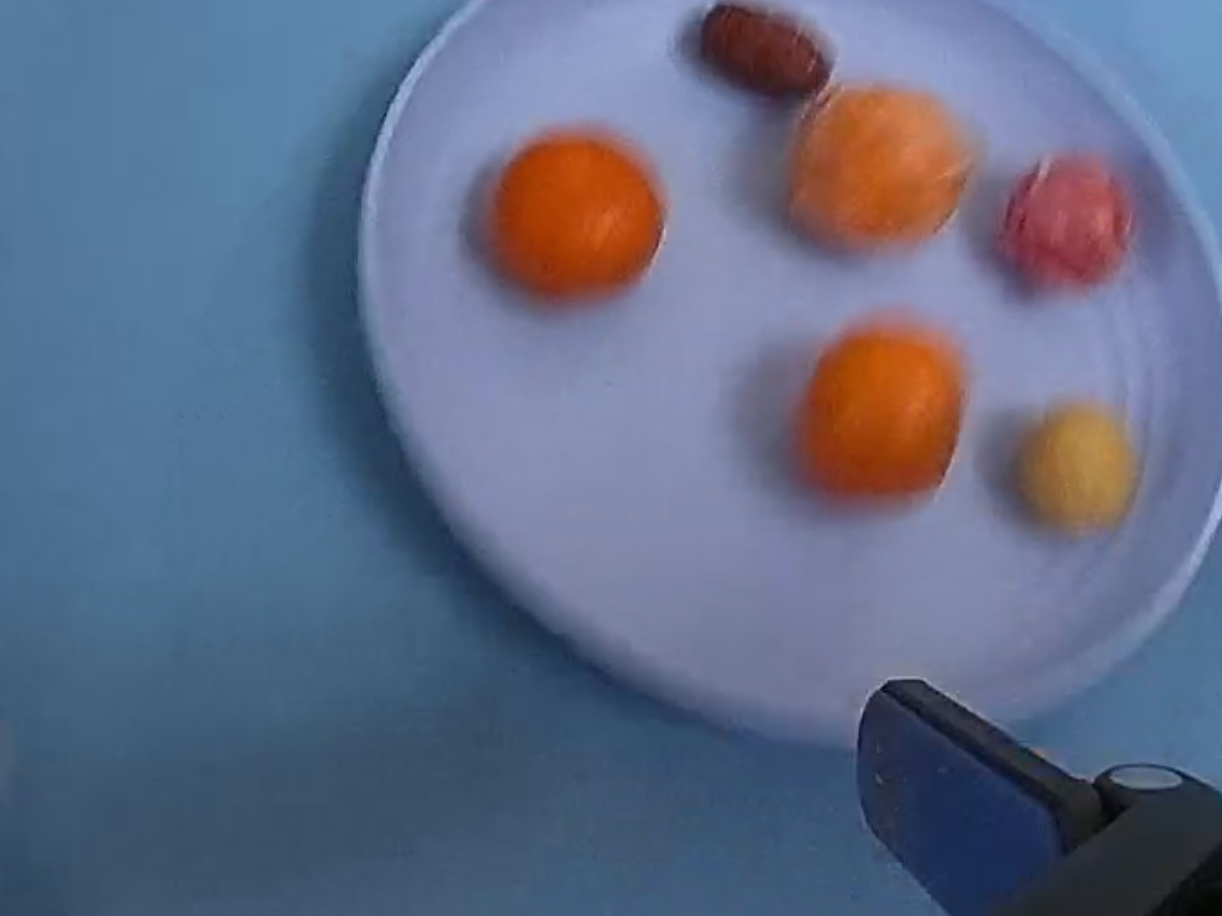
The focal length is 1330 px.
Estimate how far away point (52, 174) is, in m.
0.29
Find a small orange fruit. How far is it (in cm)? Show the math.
Position in the image: (577, 203)
Edge pixels: (489, 215), (664, 215)
Size in the image = 664 − 489 = 175 px
Actual size ≈ 3.6 cm
Distance from the camera = focal length × actual size / size in the image = 1330 × 3.6 / 175 = 27.4 cm
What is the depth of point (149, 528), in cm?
25.4
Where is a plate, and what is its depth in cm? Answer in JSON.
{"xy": [607, 453], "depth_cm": 26.5}
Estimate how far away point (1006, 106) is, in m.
0.30
